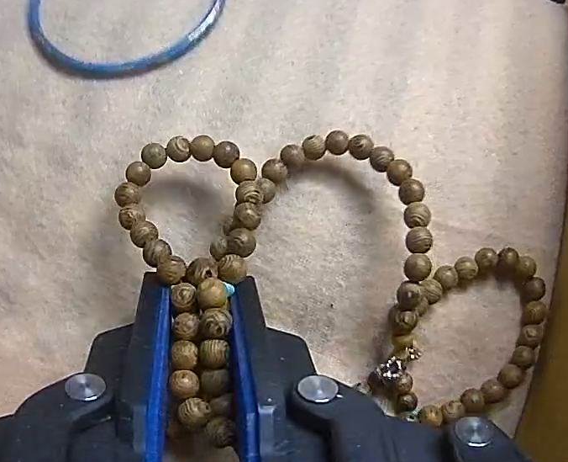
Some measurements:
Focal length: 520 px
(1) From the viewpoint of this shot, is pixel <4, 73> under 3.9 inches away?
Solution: No
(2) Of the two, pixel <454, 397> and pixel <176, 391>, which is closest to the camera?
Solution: Pixel <176, 391>
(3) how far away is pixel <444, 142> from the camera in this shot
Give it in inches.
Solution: Roughly 5.7 inches
